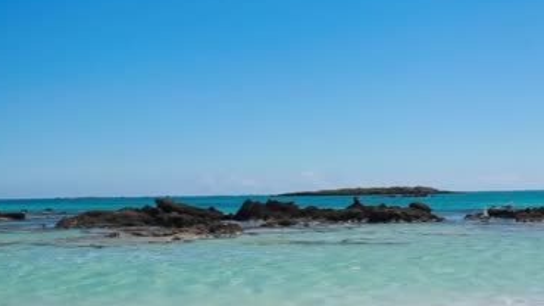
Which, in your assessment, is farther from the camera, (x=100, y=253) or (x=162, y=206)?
(x=162, y=206)

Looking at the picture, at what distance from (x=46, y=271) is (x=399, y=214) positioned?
30.9 metres

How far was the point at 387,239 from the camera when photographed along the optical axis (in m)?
30.1

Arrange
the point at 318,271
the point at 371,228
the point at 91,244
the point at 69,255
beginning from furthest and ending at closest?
the point at 371,228 → the point at 91,244 → the point at 69,255 → the point at 318,271

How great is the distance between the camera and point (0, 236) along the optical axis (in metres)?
36.1

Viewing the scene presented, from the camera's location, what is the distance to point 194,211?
43.6 metres

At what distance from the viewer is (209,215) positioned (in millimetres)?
43794

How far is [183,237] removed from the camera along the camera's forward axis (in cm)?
3066

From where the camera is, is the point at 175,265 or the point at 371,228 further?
the point at 371,228

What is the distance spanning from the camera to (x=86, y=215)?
145 feet

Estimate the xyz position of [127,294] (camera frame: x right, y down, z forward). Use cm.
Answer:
(-293, 288, 1412)

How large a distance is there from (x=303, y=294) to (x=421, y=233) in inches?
834

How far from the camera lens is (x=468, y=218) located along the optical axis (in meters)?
47.9

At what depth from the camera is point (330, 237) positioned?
3110cm

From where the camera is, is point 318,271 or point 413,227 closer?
point 318,271

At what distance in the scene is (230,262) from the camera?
798 inches

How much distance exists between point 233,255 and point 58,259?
5500 mm

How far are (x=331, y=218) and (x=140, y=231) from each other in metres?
15.3

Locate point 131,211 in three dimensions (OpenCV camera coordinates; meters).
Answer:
(-8.98, 3.74, 44.87)

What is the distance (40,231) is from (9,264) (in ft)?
62.3

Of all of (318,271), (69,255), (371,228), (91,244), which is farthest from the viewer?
(371,228)

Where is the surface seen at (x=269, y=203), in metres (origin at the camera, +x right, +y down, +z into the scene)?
(-0.15, 3.67, 50.28)

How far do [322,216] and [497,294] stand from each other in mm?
33610
